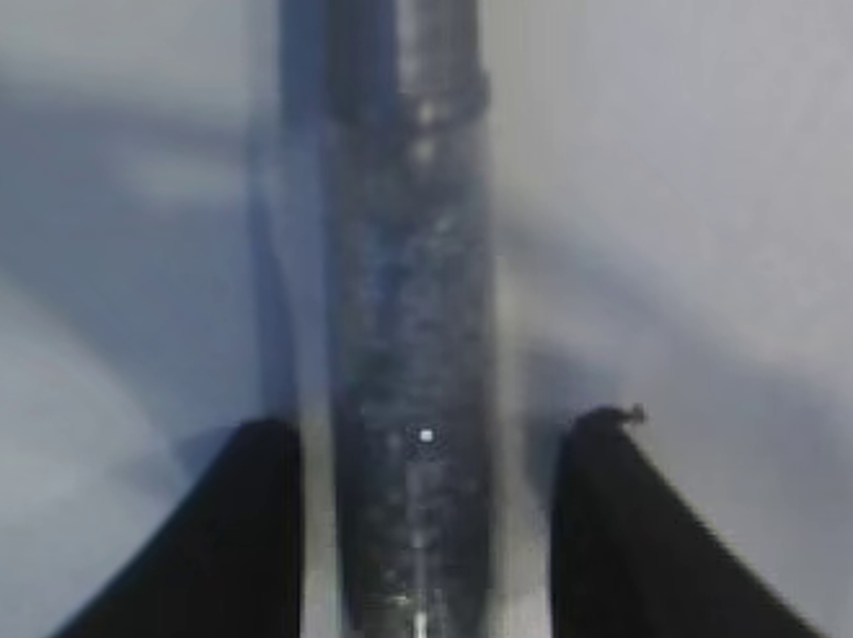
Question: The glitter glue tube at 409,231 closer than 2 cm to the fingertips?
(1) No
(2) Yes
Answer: 1

